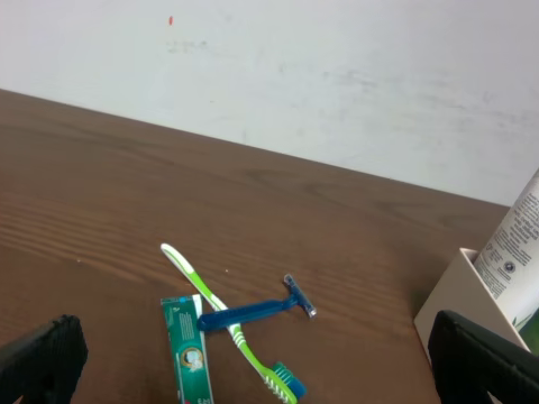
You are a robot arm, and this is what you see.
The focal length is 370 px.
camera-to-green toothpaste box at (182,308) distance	11.5 in
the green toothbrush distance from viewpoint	10.2 in
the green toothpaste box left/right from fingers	left: 2.1 in
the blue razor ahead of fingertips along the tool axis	5.7 in
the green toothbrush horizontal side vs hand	right
